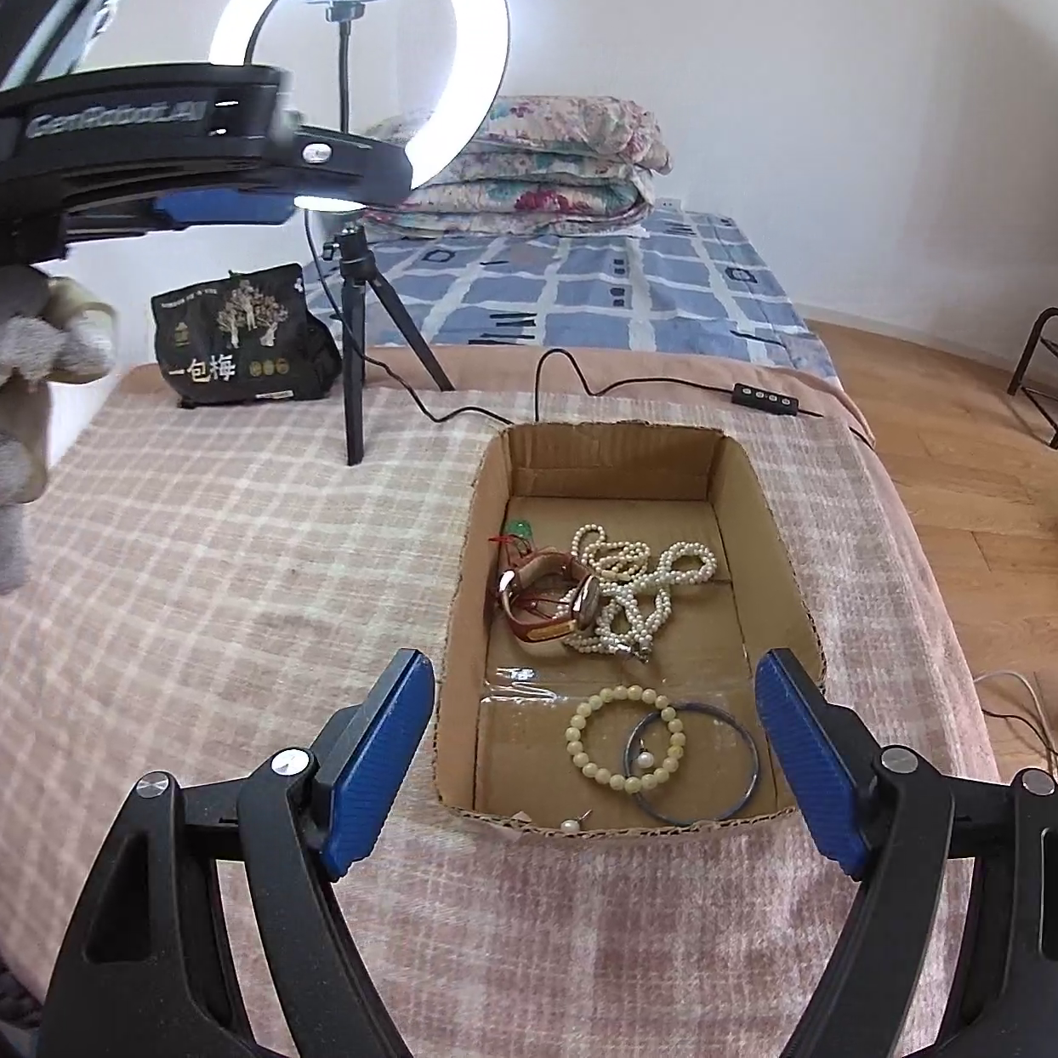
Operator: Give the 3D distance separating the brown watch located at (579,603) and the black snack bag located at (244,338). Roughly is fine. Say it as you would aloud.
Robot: Forty-seven centimetres.
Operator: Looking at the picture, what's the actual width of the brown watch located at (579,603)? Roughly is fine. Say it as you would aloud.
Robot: Six centimetres.
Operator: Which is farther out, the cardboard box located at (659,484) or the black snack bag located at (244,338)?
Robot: The black snack bag.
